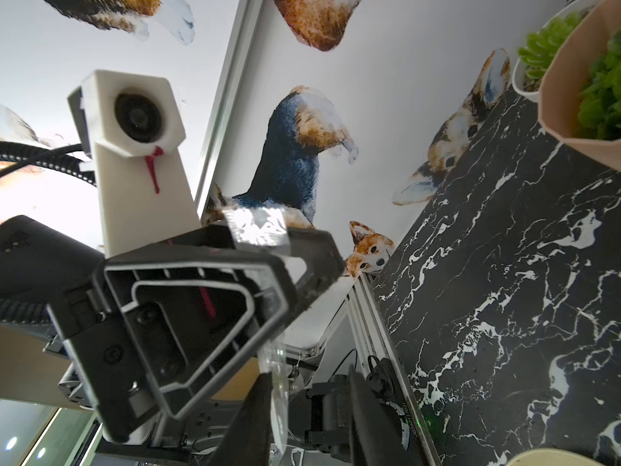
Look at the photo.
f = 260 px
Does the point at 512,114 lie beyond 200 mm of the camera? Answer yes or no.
Yes

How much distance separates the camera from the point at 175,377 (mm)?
Approximately 98 mm

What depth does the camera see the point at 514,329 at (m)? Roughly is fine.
Approximately 0.30 m

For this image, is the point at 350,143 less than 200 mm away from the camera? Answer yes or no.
No

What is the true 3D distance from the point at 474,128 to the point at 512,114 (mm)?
Approximately 106 mm

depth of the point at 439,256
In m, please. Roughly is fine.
Approximately 0.43 m

